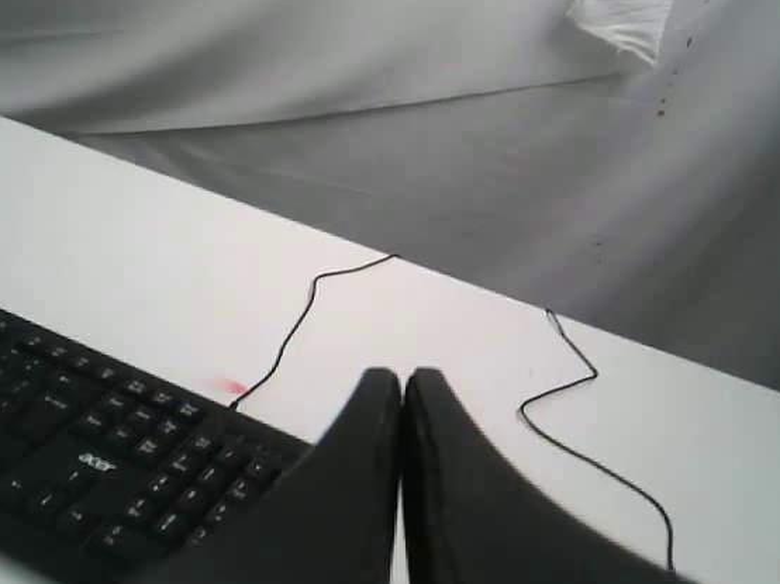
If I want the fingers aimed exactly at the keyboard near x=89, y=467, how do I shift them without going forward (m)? Left: 0.167 meters / down: 0.169 meters
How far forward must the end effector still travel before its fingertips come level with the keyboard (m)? 0.223 meters
